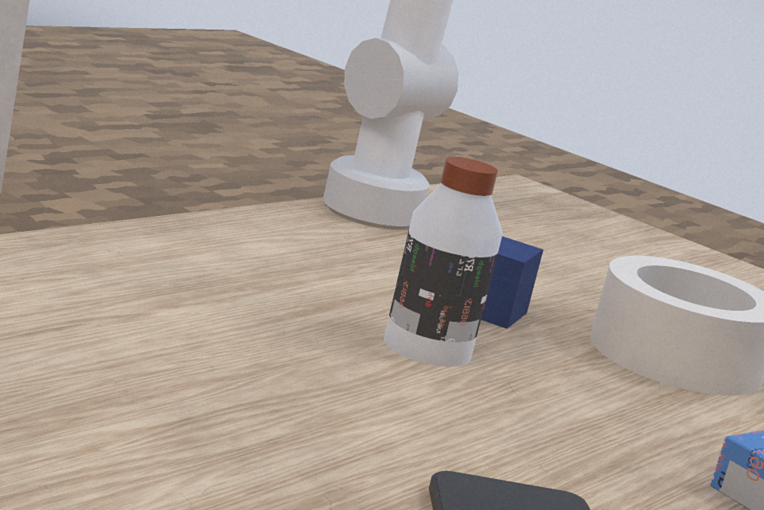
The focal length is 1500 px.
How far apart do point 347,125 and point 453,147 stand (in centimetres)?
40.8

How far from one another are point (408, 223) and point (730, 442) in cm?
39.1

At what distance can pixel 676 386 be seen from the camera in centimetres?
90.0

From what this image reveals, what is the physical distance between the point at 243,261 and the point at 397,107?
183 millimetres

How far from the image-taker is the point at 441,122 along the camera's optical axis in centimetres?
606.5

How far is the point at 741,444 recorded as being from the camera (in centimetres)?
75.2

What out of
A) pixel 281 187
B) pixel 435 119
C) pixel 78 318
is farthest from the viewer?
pixel 435 119

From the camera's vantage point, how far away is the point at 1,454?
0.633m

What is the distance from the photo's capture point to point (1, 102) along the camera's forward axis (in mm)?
3804

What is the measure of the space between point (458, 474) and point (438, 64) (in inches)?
17.84

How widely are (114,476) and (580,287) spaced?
496 millimetres

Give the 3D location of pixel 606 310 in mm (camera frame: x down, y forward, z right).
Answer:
(34, 930, 139)

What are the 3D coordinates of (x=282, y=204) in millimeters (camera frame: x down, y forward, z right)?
(-37, 1092, -73)

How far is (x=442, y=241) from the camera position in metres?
0.827

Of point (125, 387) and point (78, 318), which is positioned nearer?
point (125, 387)

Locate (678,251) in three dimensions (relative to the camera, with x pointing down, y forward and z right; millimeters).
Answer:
(-3, 1215, 239)

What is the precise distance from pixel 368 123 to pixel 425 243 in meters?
0.271

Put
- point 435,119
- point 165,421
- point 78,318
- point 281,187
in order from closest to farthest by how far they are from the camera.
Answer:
point 165,421 → point 78,318 → point 281,187 → point 435,119

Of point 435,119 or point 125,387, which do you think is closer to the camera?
point 125,387

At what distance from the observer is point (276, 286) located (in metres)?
0.916

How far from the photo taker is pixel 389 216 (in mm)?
1084

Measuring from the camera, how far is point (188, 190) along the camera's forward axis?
433.8cm

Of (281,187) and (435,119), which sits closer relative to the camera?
(281,187)
